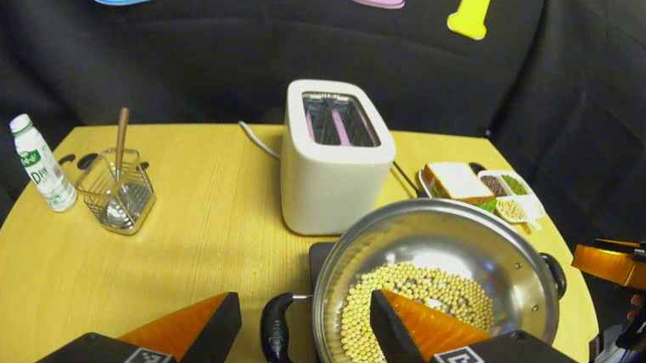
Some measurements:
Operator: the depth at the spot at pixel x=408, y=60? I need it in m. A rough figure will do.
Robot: about 0.64m
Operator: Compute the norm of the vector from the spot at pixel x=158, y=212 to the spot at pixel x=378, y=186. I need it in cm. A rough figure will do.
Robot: about 34cm
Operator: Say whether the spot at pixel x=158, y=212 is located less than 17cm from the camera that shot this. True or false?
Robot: false
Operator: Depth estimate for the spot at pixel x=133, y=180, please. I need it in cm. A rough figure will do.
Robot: about 32cm
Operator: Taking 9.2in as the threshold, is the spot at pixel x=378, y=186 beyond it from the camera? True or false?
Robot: true
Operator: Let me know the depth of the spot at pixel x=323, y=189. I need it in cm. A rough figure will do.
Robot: about 32cm
